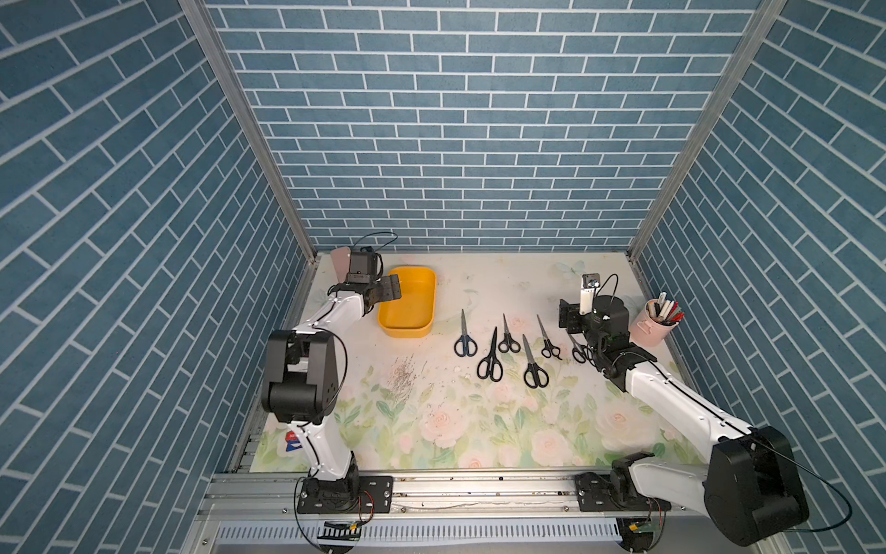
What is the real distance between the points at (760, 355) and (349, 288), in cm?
90.9
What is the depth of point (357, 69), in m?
0.81
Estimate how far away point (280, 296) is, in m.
1.06
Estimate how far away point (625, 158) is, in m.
0.99
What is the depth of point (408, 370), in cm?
94.2
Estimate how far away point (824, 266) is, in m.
0.62
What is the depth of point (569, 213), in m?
1.14
